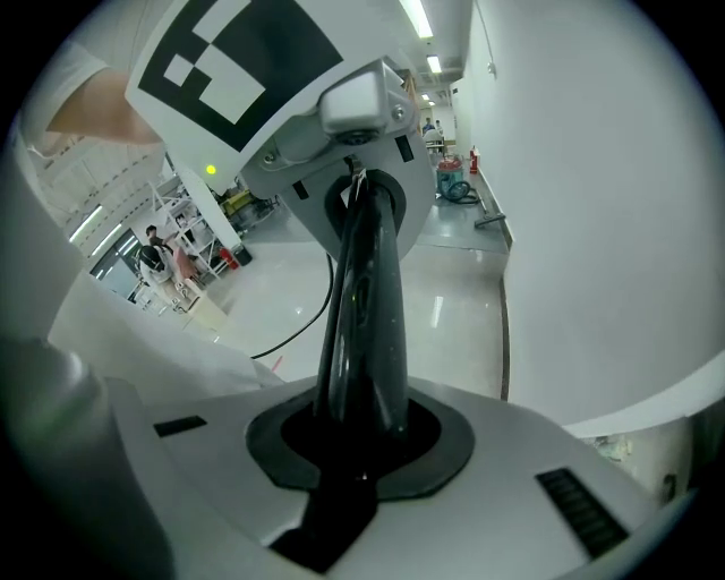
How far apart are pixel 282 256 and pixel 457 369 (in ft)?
7.421

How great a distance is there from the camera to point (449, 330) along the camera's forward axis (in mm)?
1017

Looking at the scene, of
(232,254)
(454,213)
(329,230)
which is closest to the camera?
(329,230)

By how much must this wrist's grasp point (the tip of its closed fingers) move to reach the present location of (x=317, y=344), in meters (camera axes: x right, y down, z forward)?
(-0.339, 0.372, 1.074)

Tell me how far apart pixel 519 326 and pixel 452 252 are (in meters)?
0.656

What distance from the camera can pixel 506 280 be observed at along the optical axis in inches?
38.69

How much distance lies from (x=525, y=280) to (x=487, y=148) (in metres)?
1.866

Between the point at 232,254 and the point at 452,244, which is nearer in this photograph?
the point at 452,244

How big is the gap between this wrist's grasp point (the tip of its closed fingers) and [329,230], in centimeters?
9.7

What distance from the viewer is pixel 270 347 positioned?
49.70 inches

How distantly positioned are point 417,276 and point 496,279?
0.620m

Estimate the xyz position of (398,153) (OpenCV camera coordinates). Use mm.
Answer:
(20, -81, 89)

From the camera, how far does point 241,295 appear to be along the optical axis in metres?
1.914

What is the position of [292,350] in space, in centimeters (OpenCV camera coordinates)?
(-54.9, 48.7, 119.5)

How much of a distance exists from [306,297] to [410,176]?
1.584m

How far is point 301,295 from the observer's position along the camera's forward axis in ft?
5.269

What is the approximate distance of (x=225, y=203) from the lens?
358.8cm

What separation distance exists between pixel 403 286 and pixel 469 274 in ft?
1.706

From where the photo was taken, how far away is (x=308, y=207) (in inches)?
4.21

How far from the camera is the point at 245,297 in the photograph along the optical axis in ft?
6.099

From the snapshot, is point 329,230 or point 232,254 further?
point 232,254

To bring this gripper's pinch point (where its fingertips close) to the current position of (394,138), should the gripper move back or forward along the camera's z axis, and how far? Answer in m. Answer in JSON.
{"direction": "back", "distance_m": 0.023}

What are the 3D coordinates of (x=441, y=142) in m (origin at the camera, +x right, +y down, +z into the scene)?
(1.647, -3.145, 2.929)

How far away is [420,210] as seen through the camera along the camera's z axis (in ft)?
0.375

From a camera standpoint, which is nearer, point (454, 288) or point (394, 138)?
point (394, 138)

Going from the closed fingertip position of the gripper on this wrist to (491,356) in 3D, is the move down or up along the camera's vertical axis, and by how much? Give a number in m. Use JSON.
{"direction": "down", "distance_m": 0.355}

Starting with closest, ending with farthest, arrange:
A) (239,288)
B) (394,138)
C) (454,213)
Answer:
(394,138)
(454,213)
(239,288)
